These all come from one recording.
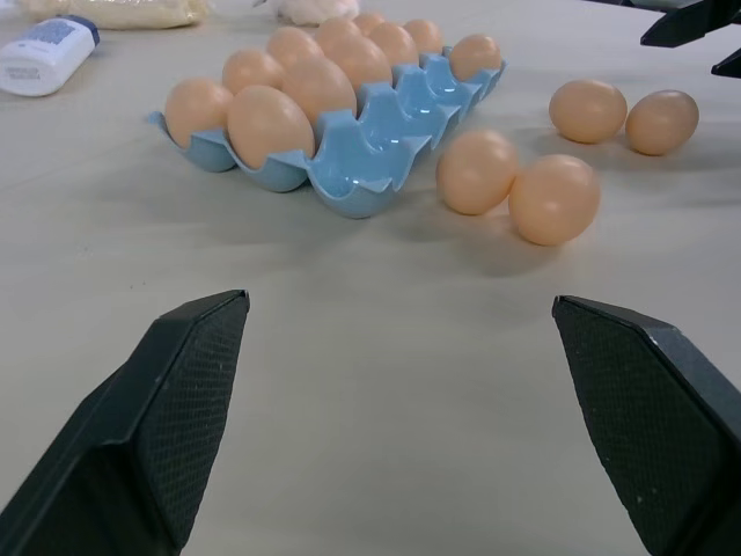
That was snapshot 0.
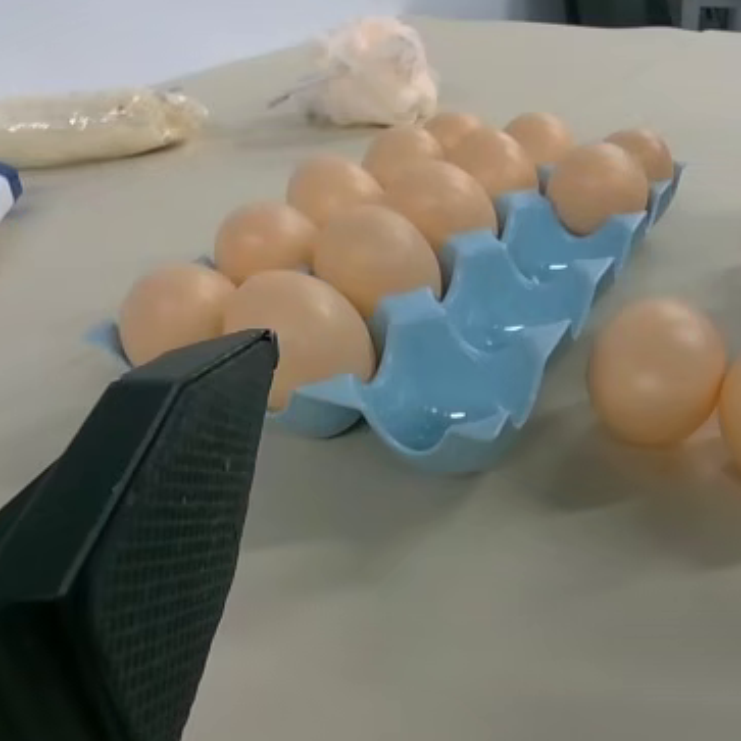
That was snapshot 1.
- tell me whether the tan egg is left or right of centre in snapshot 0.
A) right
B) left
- A
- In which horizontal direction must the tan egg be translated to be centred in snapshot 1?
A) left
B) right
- A
